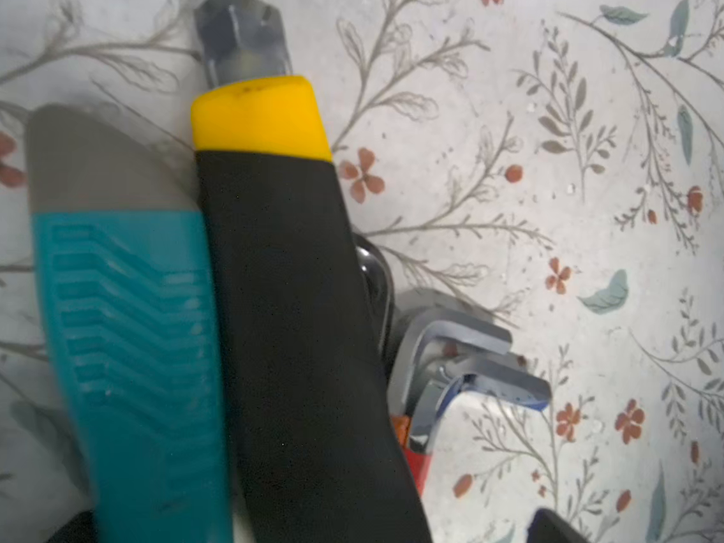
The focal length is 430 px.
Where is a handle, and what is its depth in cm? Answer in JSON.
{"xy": [124, 272], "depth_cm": 8.0}
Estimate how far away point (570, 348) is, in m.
0.16
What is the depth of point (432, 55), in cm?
13.1
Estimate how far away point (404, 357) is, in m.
0.12
